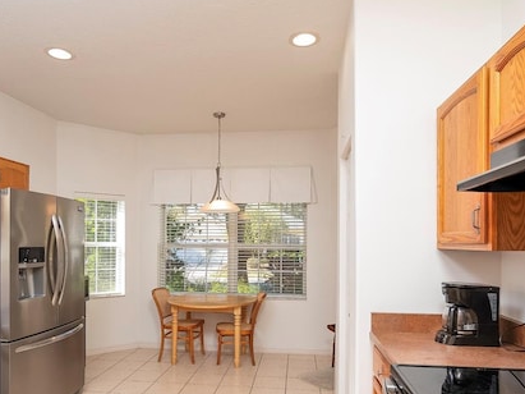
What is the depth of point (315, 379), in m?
4.207
